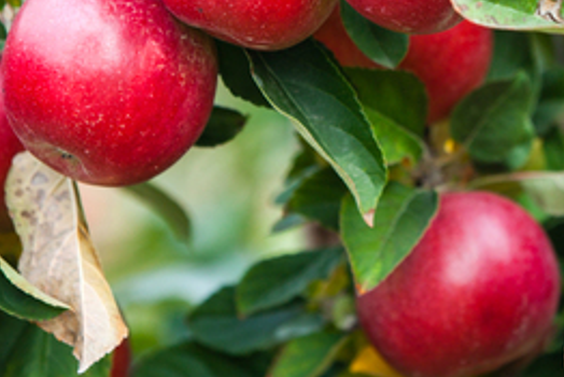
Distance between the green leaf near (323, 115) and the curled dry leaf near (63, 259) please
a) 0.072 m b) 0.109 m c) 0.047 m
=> b
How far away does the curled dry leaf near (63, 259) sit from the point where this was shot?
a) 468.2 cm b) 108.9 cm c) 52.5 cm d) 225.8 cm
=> c
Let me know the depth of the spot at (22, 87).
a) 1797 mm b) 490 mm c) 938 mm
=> b
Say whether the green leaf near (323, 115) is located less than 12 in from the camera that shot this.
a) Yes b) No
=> b
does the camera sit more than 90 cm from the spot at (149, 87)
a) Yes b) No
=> b
